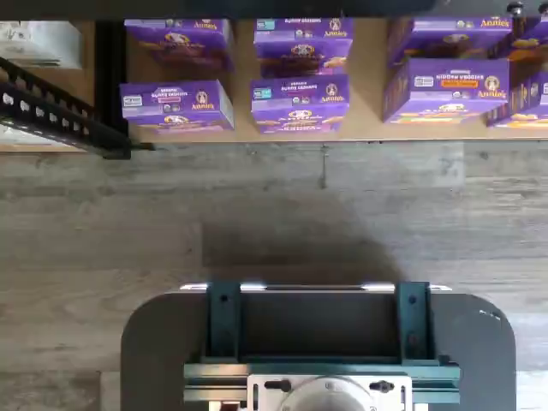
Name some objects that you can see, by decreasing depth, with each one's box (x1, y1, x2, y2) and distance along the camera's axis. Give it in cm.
- white box: [0, 125, 67, 147]; 83.3 cm
- purple Annie's box: [124, 19, 233, 69]; 78.2 cm
- purple Annie's box: [489, 15, 548, 62]; 76.9 cm
- purple Annie's box: [388, 17, 512, 66]; 76.4 cm
- purple Annie's box: [486, 71, 548, 128]; 76.3 cm
- white box: [0, 21, 81, 68]; 76.3 cm
- purple Annie's box: [254, 18, 353, 77]; 74.9 cm
- purple Annie's box: [121, 80, 234, 133]; 72.9 cm
- purple Annie's box: [251, 74, 349, 133]; 72.7 cm
- purple Annie's box: [384, 59, 509, 124]; 71.7 cm
- black metal shelf frame: [0, 22, 150, 159]; 63.0 cm

